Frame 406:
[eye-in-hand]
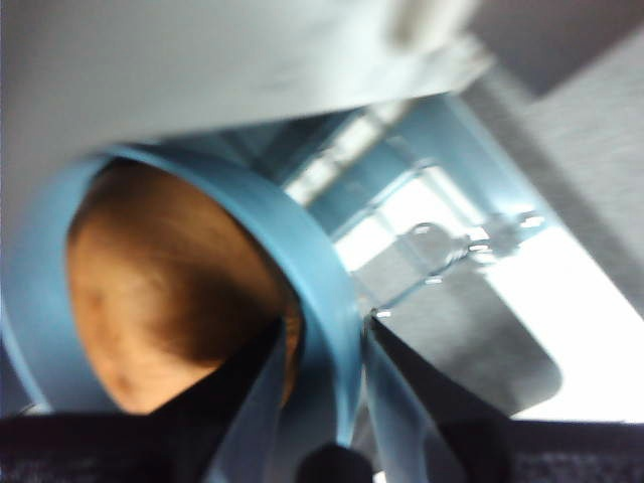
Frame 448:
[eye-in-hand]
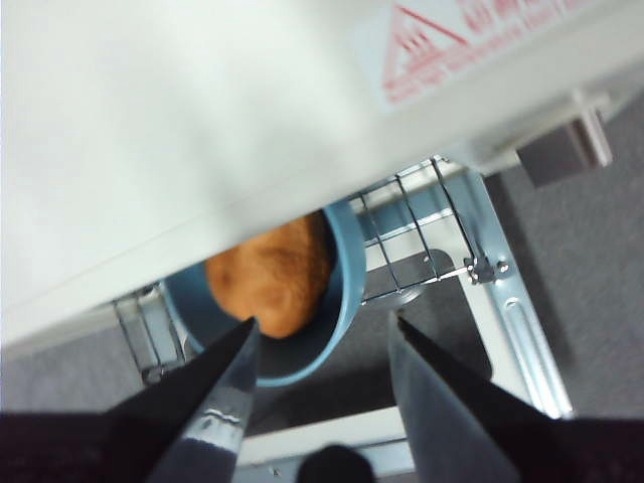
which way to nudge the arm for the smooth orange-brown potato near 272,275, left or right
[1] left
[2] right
1
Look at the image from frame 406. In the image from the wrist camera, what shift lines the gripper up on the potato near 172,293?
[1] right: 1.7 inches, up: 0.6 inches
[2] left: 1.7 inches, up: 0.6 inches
2
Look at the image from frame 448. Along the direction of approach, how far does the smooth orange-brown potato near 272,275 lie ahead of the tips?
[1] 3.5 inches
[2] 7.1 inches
1
